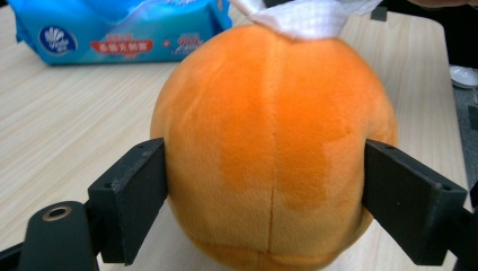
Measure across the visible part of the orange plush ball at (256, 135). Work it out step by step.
True size: about 9.9 cm
Opposite edges: (151, 135), (397, 135)
Apparent size = 397 - 151 = 246 px
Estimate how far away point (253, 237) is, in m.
0.078
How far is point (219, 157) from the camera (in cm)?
7.5
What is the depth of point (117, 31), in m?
0.234
